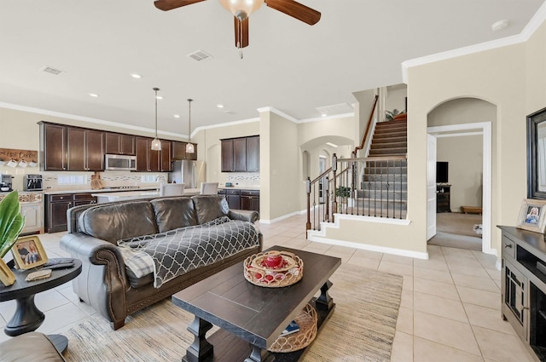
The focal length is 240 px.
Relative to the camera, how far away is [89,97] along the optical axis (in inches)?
194

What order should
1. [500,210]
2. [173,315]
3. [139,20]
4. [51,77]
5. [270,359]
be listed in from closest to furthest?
[270,359], [173,315], [139,20], [500,210], [51,77]

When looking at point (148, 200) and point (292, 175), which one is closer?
point (148, 200)

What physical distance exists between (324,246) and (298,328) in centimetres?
251

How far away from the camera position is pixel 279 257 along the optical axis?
1812 millimetres

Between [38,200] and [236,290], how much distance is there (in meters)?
5.84

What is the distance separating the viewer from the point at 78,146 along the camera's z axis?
5.82 meters

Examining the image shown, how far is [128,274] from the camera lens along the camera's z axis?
2025mm

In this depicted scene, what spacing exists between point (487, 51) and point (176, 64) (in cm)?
430

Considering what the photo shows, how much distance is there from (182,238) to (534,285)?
2928mm

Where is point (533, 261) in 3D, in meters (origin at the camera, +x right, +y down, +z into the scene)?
(1.92, 0.60, 1.75)

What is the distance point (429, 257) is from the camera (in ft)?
11.7

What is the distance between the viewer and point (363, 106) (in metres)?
5.82

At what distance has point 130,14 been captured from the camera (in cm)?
246

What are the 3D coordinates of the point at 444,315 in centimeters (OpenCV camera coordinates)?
(154, 121, 214)

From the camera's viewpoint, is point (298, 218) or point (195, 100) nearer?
point (195, 100)

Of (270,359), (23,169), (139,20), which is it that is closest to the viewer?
(270,359)

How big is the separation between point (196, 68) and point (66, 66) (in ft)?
6.28

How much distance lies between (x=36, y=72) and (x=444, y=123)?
6.56 metres

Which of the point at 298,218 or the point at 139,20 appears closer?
the point at 139,20

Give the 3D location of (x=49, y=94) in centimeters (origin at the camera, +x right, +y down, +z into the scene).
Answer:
(-437, -170, 465)

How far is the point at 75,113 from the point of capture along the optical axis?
593cm

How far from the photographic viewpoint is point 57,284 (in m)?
1.61
